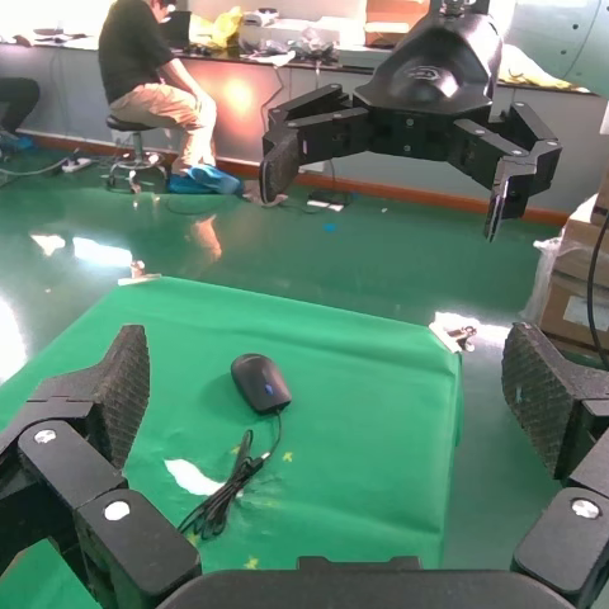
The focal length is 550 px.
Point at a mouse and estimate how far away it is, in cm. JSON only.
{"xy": [261, 379], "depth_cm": 72.6}
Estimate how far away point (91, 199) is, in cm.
320.0
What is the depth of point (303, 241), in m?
2.823
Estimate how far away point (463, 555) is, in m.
1.417
